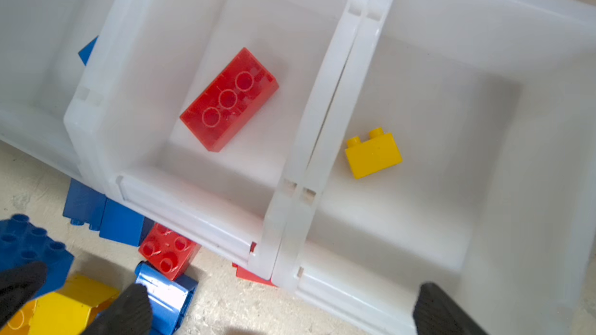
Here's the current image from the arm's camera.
Query: A cursor meant for the small yellow lego at (x=373, y=153) was placed on the red oblong lego at (x=229, y=100) by mistake. Which direction, as seen in this photo, corrects it: right or left?
Result: right
Query: In a pixel editor, which arrow, left or right, would you hold to drag a marker placed on the small yellow lego at (x=373, y=153) over to the red oblong lego at (x=229, y=100)?
Result: left
